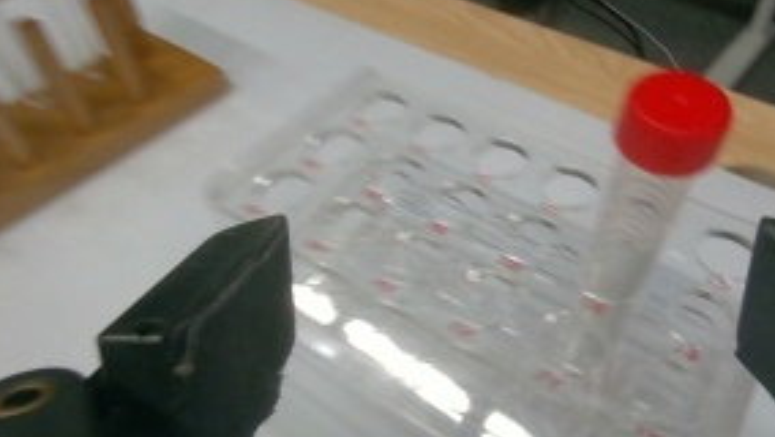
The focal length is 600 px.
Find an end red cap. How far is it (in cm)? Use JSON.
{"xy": [678, 116], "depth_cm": 11.1}
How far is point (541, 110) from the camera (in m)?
0.320
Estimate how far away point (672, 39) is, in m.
1.557
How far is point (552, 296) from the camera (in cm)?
15.5
